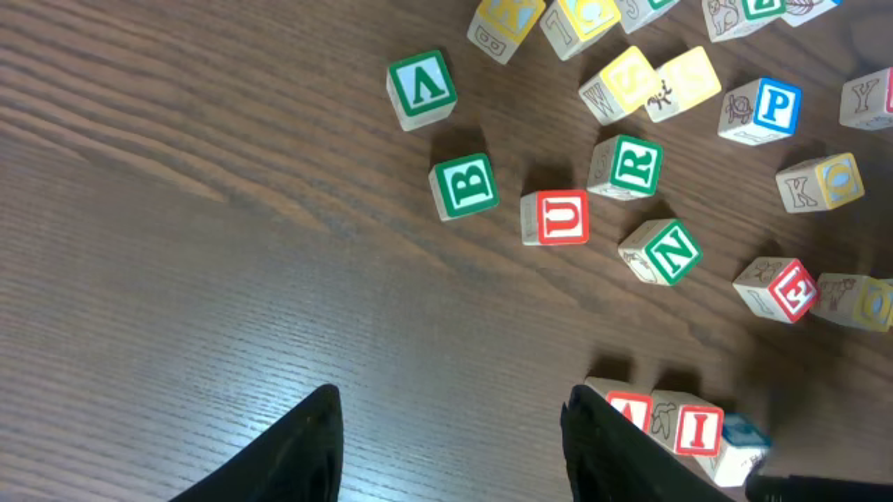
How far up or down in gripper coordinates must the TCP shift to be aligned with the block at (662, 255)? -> 4.6 cm down
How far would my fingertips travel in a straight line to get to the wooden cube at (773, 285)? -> ~27.0 cm
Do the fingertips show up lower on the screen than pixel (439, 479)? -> no
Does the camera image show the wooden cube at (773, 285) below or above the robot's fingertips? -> above
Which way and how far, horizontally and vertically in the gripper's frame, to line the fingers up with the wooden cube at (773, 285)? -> 19.9 cm to the right; 6.8 cm down
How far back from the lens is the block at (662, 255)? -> ~26.4 cm
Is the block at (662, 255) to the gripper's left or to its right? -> right
